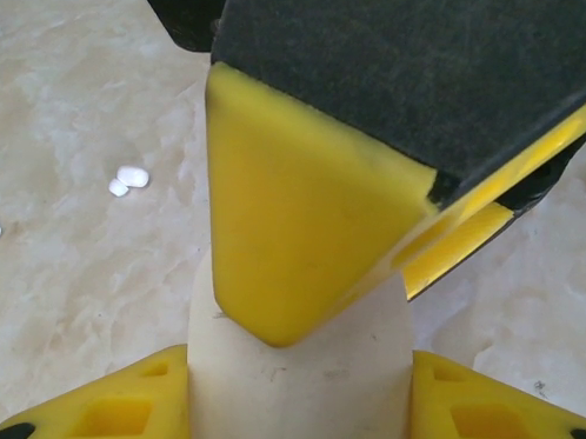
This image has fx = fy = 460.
Query: Let me know the depth of the spot at pixel <245, 316>.
Result: roughly 7.4 cm
Query: Guess how far the spot at pixel <386, 365> is from the lens.
Result: roughly 7.7 cm
Query: What's the depth to the spot at pixel <45, 81>?
Result: roughly 39.1 cm
Query: In this image, which is closer: the spot at pixel <114, 240> or the spot at pixel <492, 385>?
Result: the spot at pixel <492, 385>
Query: How far does the camera sit from the spot at pixel <148, 300>?
Result: roughly 27.3 cm
Query: Any idea how far the spot at pixel <45, 81> is from the spot at pixel <350, 336>?
Result: roughly 40.7 cm
Query: Tell me how far into the scene the spot at pixel <350, 336> sits, measured from the camera.
Result: roughly 7.7 cm
